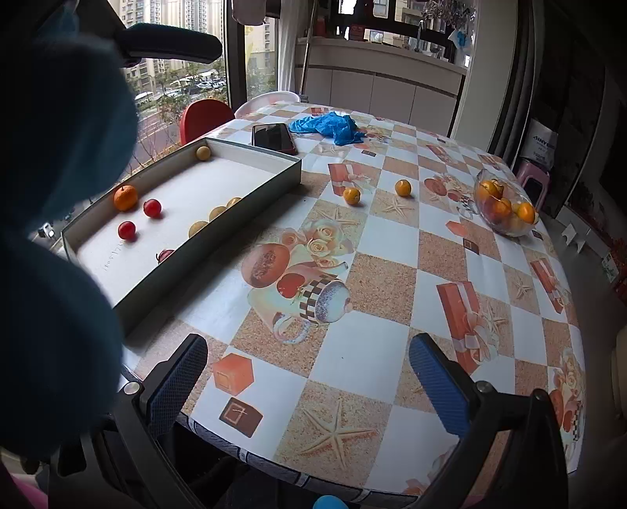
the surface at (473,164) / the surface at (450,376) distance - 579 millimeters
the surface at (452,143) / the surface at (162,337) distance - 755 millimeters
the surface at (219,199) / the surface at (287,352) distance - 207 millimeters
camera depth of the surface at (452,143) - 521 millimeters
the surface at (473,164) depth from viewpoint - 436 millimeters
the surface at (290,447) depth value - 122 millimeters
